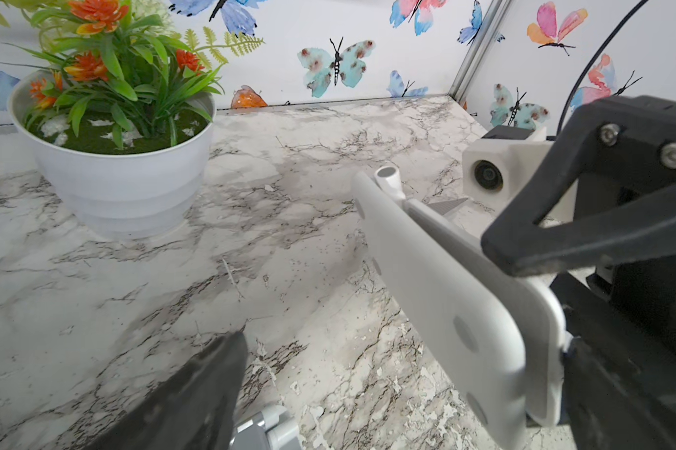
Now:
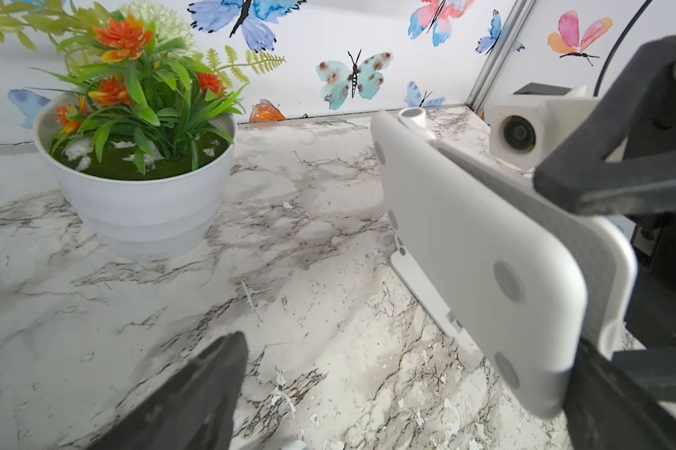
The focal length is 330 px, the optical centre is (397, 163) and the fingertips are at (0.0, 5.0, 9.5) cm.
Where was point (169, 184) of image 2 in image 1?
[148, 159]
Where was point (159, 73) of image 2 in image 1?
[136, 48]
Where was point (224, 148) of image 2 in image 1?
[203, 127]
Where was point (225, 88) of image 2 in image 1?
[203, 67]
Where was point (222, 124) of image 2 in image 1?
[201, 104]
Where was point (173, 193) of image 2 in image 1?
[152, 169]
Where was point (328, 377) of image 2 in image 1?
[308, 348]
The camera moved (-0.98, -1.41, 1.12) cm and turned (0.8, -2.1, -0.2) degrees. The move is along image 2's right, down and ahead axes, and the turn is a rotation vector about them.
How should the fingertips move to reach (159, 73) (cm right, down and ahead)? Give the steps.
Match in image 1: (136, 48)
Lens distortion: small, but non-square pixels can throw off triangulation
Depth: about 21.1 cm
Right of the camera: about -15.3 cm
Down from the camera: about -5.4 cm
Offset = (right, down, depth) - fingertips = (-15.3, -5.4, 21.1) - (0.0, 5.0, 9.5) = (-15.3, -10.4, 11.6) cm
Between the fingers? no
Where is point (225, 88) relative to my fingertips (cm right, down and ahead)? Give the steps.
Match in image 1: (203, 67)
Lens distortion: small, but non-square pixels can throw off triangulation
Depth: about 27.2 cm
Right of the camera: about -14.3 cm
Down from the camera: about -5.8 cm
Offset = (right, down, depth) - fingertips = (-14.3, -5.8, 27.2) - (0.0, 5.0, 9.5) = (-14.3, -10.8, 17.7) cm
Between the fingers? no
